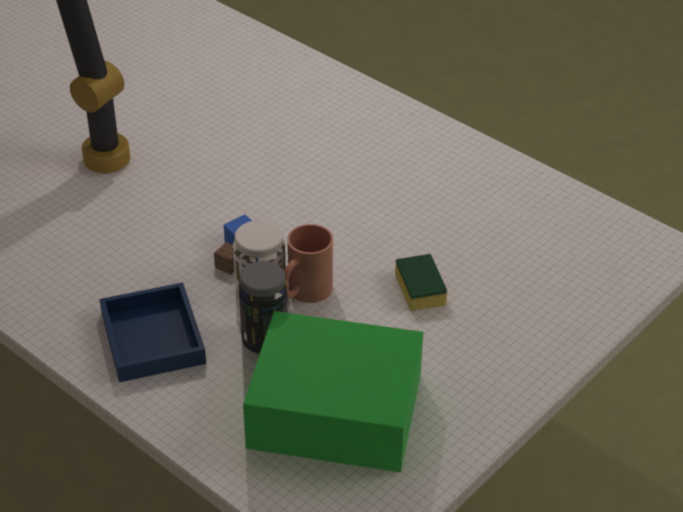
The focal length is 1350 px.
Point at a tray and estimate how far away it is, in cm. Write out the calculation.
Pixel: (152, 332)
Edges: (108, 340), (195, 322)
Size in pixels = √((195 − 108)² + (340 − 322)²) = 89 px
Real size ≈ 12.7 cm
Distance from the camera = focal length × real size / size in pixels = 1350 × 12.7 / 89 = 192.6 cm
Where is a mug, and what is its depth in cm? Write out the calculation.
Pixel: (309, 263)
Edges: (308, 224), (308, 302)
Size in pixels = 302 − 224 = 78 px
Real size ≈ 11.8 cm
Distance from the camera = focal length × real size / size in pixels = 1350 × 11.8 / 78 = 204.2 cm
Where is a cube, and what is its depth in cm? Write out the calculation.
Pixel: (225, 259)
Edges: (223, 245), (224, 272)
Size in pixels = √((224 − 223)² + (272 − 245)²) = 27 px
Real size ≈ 4.2 cm
Distance from the camera = focal length × real size / size in pixels = 1350 × 4.2 / 27 = 210.0 cm
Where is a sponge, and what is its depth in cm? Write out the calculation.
Pixel: (420, 282)
Edges: (402, 290), (439, 274)
Size in pixels = √((439 − 402)² + (290 − 274)²) = 40 px
Real size ≈ 6.2 cm
Distance from the camera = focal length × real size / size in pixels = 1350 × 6.2 / 40 = 209.2 cm
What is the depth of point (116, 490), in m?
2.541
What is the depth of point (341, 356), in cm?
181.8
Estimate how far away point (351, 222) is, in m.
2.171
